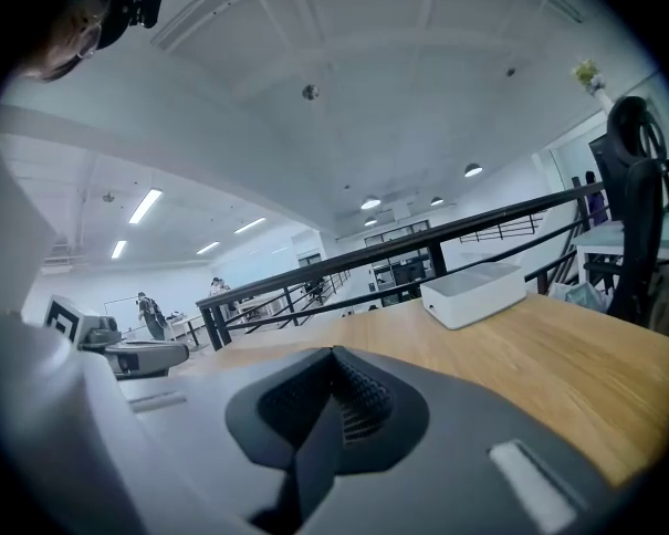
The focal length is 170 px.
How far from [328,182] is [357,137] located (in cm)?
167.9

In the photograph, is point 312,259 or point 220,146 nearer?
point 220,146

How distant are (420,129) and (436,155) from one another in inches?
60.38

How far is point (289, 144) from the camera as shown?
2.771 meters

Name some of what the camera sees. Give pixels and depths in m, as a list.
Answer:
- white box [474,294]: 0.324 m

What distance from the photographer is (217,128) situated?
4.267 ft

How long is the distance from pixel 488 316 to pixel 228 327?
1.366 metres

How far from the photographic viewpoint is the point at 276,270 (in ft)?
17.158

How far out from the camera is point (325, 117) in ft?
7.815

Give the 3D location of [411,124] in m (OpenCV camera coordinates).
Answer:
(1.724, -3.193, 2.836)

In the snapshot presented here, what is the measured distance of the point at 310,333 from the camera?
63.6 centimetres

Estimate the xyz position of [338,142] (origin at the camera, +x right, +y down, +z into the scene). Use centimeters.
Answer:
(9.3, -269.8, 309.3)

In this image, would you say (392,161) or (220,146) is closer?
(220,146)

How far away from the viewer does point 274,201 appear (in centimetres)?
248.7

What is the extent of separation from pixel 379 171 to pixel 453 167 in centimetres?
268.5

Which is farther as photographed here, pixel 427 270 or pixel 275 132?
pixel 427 270

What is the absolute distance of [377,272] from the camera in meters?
7.380

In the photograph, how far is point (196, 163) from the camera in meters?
1.120
